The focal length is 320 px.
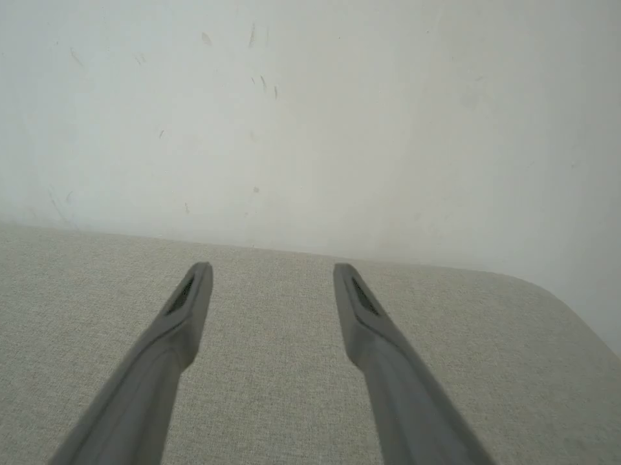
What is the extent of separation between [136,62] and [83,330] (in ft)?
1.207

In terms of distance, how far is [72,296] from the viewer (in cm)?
29.8

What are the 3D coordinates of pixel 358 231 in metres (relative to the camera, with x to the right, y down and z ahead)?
(0.078, -0.002, 0.553)

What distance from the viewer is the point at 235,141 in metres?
0.476

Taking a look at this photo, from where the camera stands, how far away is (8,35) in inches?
15.66

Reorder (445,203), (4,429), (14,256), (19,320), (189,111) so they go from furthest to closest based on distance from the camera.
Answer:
1. (445,203)
2. (189,111)
3. (14,256)
4. (19,320)
5. (4,429)

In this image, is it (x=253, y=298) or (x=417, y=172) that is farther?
(x=417, y=172)

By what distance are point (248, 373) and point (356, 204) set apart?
338 mm

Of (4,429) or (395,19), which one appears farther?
(395,19)

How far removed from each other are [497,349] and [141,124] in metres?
0.541

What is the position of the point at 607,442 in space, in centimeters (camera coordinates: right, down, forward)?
(23.0, 16.3, 25.8)

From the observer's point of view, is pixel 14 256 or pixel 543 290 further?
pixel 543 290

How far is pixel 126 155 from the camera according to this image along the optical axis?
0.492 metres

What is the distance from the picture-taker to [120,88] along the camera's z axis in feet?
1.435

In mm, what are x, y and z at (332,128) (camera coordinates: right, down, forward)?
(29, -150, 462)

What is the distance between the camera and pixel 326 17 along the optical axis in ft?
1.282

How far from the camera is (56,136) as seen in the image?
18.76 inches

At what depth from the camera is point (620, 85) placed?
41.6 centimetres

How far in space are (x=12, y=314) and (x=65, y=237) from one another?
0.563 ft

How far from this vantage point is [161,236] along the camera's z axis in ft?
1.872

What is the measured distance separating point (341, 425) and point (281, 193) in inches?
14.19

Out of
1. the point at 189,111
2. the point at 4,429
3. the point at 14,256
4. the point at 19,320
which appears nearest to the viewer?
the point at 4,429

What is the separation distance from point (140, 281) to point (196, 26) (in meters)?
0.334
